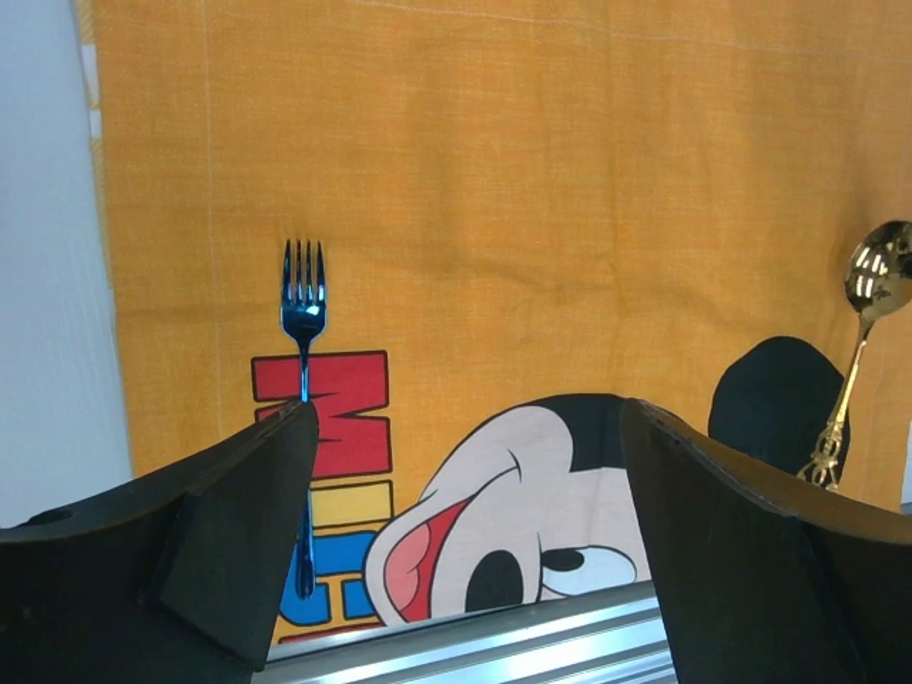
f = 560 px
How far past the fingertips, in the pointing direction, is the fork at pixel (302, 295)?
1: 10.6 inches 2: 5.2 inches
2
How far past the fingertips, in the pointing direction, is the gold spoon at pixel (878, 274)?
1: 3.8 inches 2: 7.8 inches
2
Please report the left/right offset of the gold spoon at pixel (878, 274) from the gripper.
1: right by 11.0 inches 2: left by 11.0 inches
1
Should the TCP slide left or right to align with the fork at pixel (302, 295)?
1: left 2: right
1
